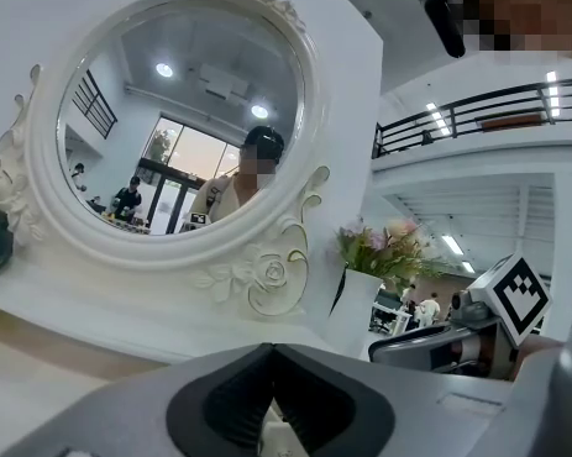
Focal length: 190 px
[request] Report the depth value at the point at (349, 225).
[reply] 32 cm
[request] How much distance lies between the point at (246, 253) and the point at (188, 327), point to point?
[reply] 15 cm
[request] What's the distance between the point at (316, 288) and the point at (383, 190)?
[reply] 293 cm
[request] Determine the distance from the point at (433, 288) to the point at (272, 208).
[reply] 521 cm
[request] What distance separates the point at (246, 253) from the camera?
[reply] 30 cm
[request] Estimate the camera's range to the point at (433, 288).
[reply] 380 cm
